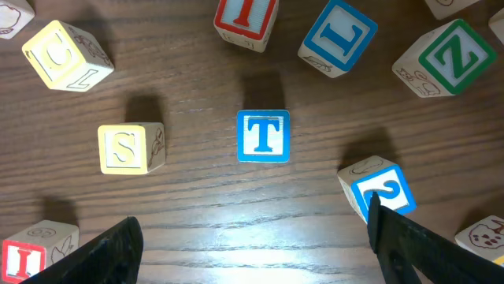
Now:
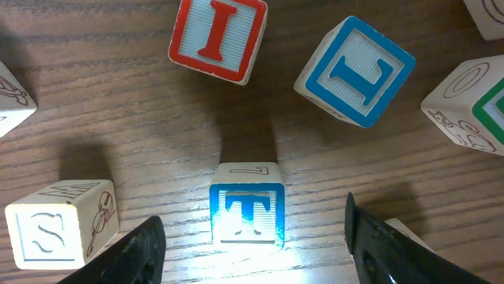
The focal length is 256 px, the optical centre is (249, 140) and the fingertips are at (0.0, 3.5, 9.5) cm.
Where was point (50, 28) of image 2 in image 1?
[128, 13]
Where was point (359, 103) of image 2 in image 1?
[340, 55]
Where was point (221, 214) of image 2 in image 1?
[245, 134]
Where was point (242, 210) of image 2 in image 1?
[259, 130]
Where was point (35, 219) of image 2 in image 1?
[116, 137]
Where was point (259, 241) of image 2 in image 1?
[271, 154]
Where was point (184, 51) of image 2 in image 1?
[224, 20]
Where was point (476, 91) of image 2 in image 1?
[422, 47]
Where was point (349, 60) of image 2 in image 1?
[333, 26]
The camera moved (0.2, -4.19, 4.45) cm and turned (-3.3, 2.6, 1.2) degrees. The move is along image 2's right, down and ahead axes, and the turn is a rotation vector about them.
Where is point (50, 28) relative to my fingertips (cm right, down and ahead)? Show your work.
Match in image 1: (128, 13)
Lens distortion: small
Without the rotation = (128, 13) rotated by (3.3, -2.6, -1.2) degrees = (106, -6)
Parallax in x = 106 − 50 = 56 px
Pixels from centre = 106 − 249 = -143 px
Depth = (focal length × move right − pixels from centre × move ahead) / parallax = (256 × 0.2 − (-143) × 4.45) / 56 = (51.2 − (-636.35)) / 56 = 687.55 / 56 = 12.3 cm
Right of the camera ≈ -9.7 cm
Down from the camera ≈ -5.5 cm
Offset = (right, down, depth) − fingertips = (-9.7, -5.5, 12.3) − (0.0, 3.5, 9.5) = (-9.7, -9.0, 2.8) cm
Between the fingers? no
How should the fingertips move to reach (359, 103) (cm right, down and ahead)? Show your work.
Match in image 1: (340, 55)
Lens distortion: small
Without the rotation = (340, 55) rotated by (3.3, -2.6, -1.2) degrees = (327, 38)
Parallax in y = 38 − 103 = -65 px
Pixels from centre = 38 − 140 = -102 px
Depth = (focal length × move down − pixels from centre × move ahead) / parallax = (256 × (-4.19) − (-102) × 4.45) / (-65) = (-1072.64 − (-453.9)) / (-65) = -618.74 / (-65) = 9.5 cm
Right of the camera = (x − centre x) × depth / focal length = (359 − 249) × 9.5 / 256 = 4.1 cm
Down from the camera = (y − centre y) × depth / focal length = (103 − 140) × 9.5 / 256 = -1.4 cm
Offset = (right, down, depth) − fingertips = (4.1, -1.4, 9.5) − (0.0, 3.5, 9.5) = (4.1, -4.9, 0.0) cm
Between the fingers? no
